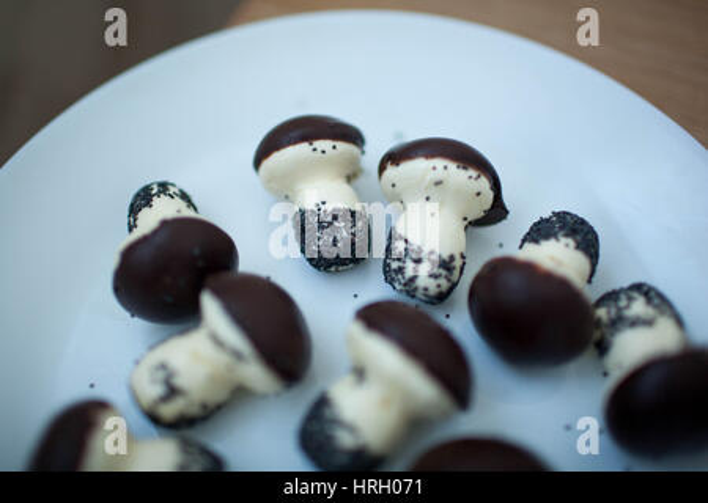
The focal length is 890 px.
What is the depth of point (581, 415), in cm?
23.9
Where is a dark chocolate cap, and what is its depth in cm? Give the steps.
Location: (477, 458)
Edges: (419, 458), (545, 466)
Apparent size = √((545 − 419)² + (466 − 458)²) = 126 px
Actual size ≈ 3.0 cm
Depth = focal length × actual size ÷ apparent size = 890 × 3.0 ÷ 126 = 21.2 cm
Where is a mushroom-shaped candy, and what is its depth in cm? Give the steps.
Location: (95, 455)
Edges: (43, 437), (222, 461)
Apparent size = √((222 − 43)² + (461 − 437)²) = 181 px
Actual size ≈ 4.4 cm
Depth = focal length × actual size ÷ apparent size = 890 × 4.4 ÷ 181 = 21.6 cm
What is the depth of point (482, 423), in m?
0.238
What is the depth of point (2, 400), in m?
0.243
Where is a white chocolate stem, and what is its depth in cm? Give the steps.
Location: (200, 368)
Edges: (136, 395), (254, 348)
Apparent size = √((254 − 136)² + (395 − 348)²) = 127 px
Actual size ≈ 3.3 cm
Depth = focal length × actual size ÷ apparent size = 890 × 3.3 ÷ 127 = 23.1 cm
